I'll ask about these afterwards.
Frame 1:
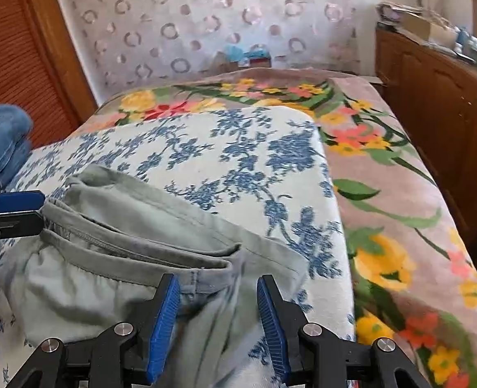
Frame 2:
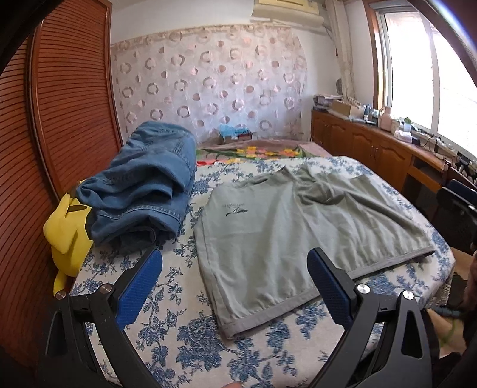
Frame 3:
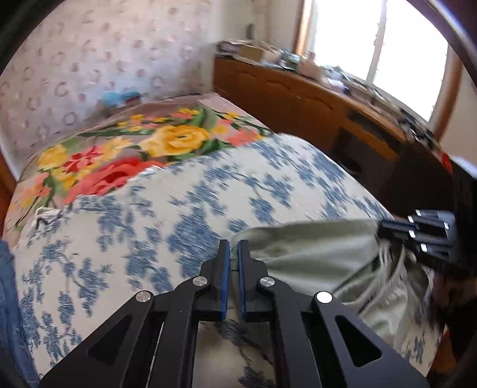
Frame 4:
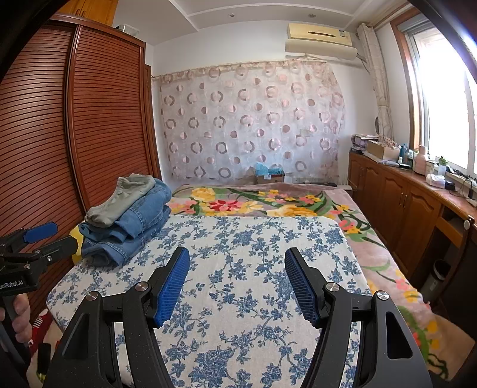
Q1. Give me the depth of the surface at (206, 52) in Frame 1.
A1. approx. 1.720 m

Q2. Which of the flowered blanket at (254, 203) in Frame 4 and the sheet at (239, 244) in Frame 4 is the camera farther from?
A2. the flowered blanket

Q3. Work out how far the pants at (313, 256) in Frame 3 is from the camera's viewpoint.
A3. approx. 0.141 m

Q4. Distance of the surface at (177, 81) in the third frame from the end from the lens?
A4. approx. 1.590 m

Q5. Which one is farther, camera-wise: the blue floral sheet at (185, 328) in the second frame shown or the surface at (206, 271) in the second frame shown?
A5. the surface at (206, 271) in the second frame shown

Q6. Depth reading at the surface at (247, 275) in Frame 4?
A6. approx. 0.341 m

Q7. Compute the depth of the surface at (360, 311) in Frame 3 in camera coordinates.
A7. approx. 0.108 m

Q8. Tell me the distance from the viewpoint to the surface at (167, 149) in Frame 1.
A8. approx. 0.281 m

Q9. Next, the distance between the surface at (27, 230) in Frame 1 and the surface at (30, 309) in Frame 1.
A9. approx. 0.060 m

